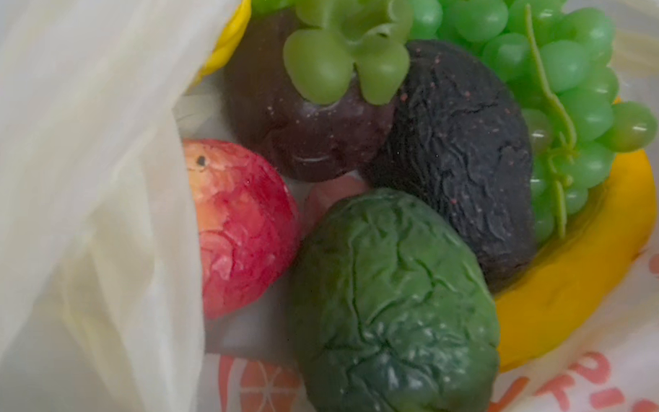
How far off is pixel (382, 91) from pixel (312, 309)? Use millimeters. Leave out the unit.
59
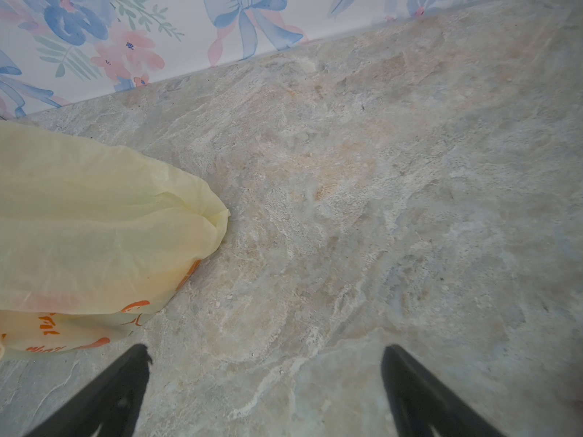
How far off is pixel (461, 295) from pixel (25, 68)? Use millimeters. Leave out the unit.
831
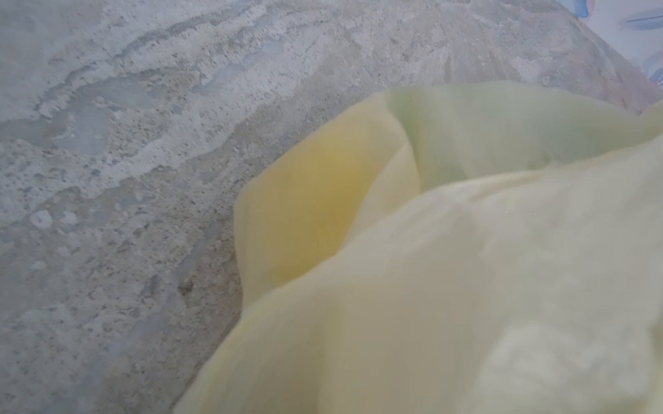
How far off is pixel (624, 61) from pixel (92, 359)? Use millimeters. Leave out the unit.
665
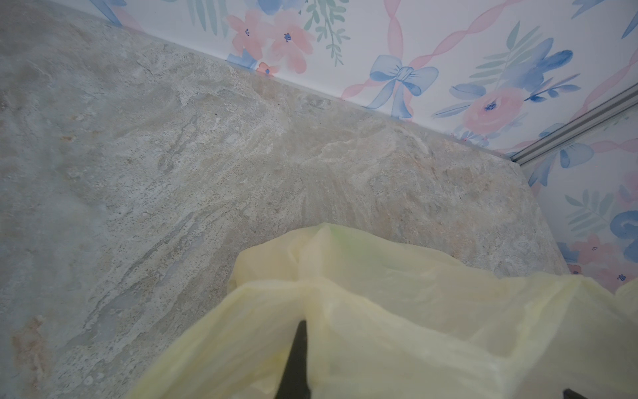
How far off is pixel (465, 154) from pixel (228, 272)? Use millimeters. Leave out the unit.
587
